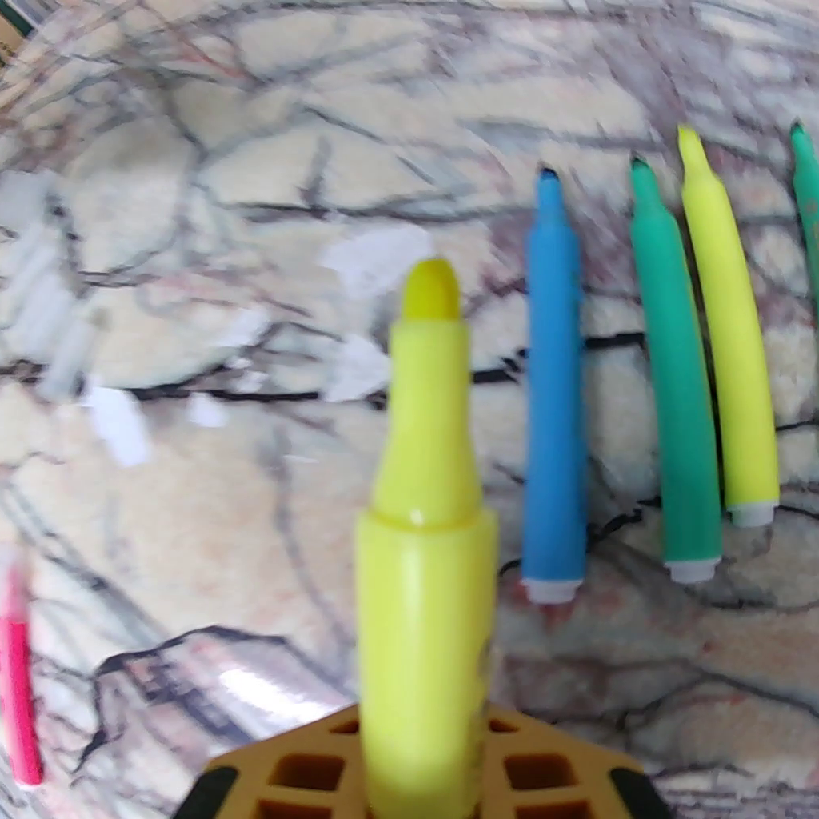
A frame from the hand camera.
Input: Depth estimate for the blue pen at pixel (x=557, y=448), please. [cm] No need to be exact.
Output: 13 centimetres from the camera.
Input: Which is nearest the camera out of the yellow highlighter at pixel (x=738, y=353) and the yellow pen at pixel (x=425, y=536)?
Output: The yellow pen is closest.
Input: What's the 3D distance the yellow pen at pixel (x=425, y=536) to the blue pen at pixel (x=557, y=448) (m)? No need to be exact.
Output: roughly 0.08 metres
